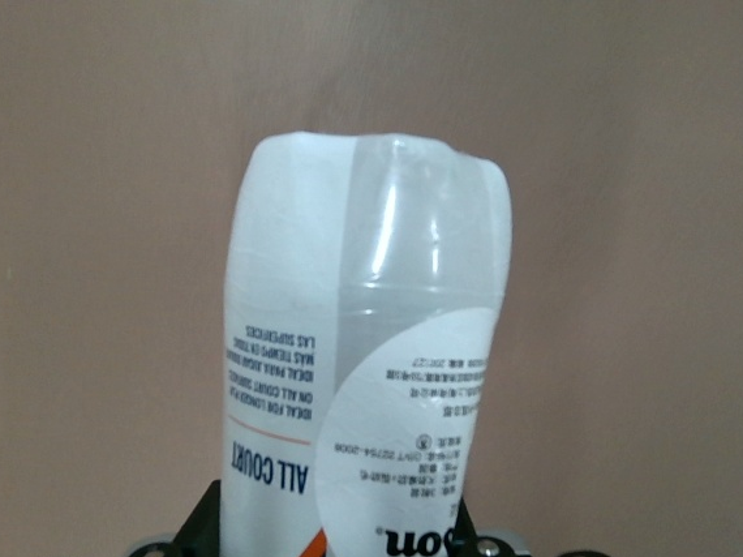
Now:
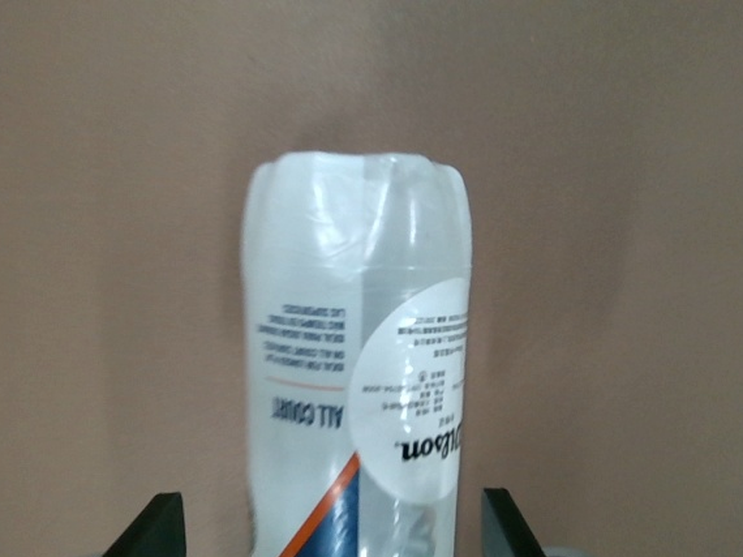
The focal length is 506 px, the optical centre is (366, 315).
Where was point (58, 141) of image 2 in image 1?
[124, 375]
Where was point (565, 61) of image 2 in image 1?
[616, 305]
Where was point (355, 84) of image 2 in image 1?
hidden
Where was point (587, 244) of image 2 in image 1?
[635, 468]
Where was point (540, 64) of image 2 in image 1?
[592, 307]
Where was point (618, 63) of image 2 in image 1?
[667, 306]
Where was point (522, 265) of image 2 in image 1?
[572, 488]
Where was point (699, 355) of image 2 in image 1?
out of view
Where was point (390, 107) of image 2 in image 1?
hidden
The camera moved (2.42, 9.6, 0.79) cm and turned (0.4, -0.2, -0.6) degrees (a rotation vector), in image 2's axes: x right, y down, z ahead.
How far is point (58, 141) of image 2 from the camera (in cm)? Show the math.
In image 1: (124, 375)
Lens distortion: small
With the camera's turn undone = (124, 375) rotated by (-0.4, 0.2, 0.6) degrees = (125, 376)
Shift in y = 376 − 141 = 235 px
Pixels from centre = 376 − 315 = 61 px
Depth = (focal length × move down − pixels from centre × move ahead) ÷ shift = (506 × 9.6 − 61 × 0.79) ÷ 235 = (4857.6 − 48.19) ÷ 235 = 4809.41 ÷ 235 = 20.5 cm
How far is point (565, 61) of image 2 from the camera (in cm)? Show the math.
In image 1: (616, 305)
Lens distortion: small
With the camera's turn undone = (616, 305) rotated by (-0.4, 0.2, 0.6) degrees = (618, 311)
Shift in y = 311 − 61 = 250 px
Pixels from centre = 311 − 315 = -4 px
Depth = (focal length × move down − pixels from centre × move ahead) ÷ shift = (506 × 9.6 − (-4) × 0.79) ÷ 250 = (4857.6 − (-3.16)) ÷ 250 = 4860.76 ÷ 250 = 19.4 cm
